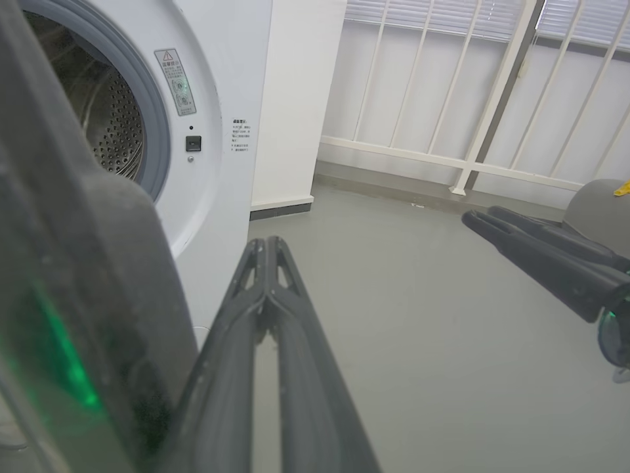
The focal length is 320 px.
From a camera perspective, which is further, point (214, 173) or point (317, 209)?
point (317, 209)

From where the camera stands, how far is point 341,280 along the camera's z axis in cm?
106.0

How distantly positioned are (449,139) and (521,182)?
1.495 ft

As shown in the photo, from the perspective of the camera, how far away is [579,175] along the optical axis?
1770 millimetres

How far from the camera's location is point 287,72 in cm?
107.8

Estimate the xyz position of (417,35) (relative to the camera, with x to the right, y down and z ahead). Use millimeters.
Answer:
(492, -972, 1586)

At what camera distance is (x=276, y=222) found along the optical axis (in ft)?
4.312

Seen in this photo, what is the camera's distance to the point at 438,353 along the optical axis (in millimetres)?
863

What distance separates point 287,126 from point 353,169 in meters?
0.819

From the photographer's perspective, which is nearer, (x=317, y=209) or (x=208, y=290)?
(x=208, y=290)

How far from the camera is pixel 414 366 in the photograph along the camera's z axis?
810 mm

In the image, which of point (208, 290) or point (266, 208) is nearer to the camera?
point (208, 290)

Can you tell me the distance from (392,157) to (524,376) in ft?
4.362

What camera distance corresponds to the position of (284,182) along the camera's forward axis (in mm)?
1303

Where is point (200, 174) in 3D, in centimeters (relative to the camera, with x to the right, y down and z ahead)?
(-17.1, -9.3, 46.3)

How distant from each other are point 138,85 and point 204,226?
0.218 meters

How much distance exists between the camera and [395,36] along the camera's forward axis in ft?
5.270
